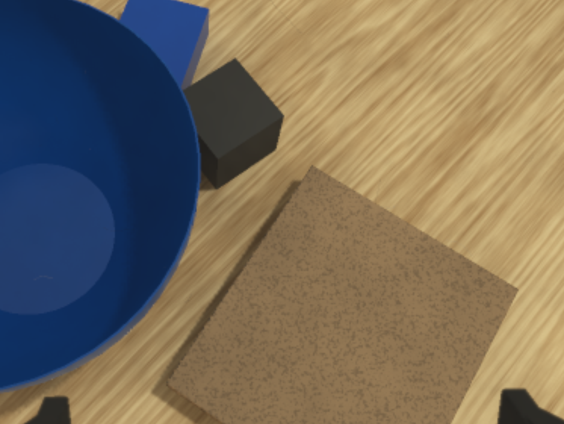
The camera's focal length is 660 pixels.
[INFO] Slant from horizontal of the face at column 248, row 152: 90 deg
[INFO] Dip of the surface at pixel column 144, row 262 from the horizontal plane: 53 deg
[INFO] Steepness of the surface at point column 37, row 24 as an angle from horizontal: 80 deg
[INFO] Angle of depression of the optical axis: 69 deg
